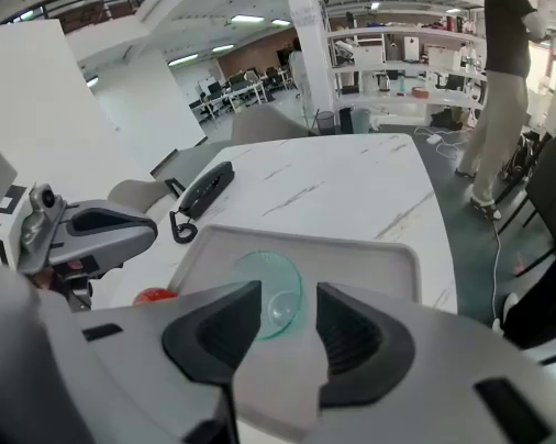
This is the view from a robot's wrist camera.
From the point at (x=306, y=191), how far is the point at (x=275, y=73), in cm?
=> That's roughly 694.2 cm.
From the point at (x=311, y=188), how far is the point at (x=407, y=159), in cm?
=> That's roughly 24.6 cm.
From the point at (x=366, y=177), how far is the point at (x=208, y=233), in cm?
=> That's roughly 36.4 cm.
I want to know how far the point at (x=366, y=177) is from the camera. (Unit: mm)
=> 321 mm from the camera.
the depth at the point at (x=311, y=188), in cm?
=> The depth is 35.6 cm.
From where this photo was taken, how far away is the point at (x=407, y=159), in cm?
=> Maybe 30.9 cm.
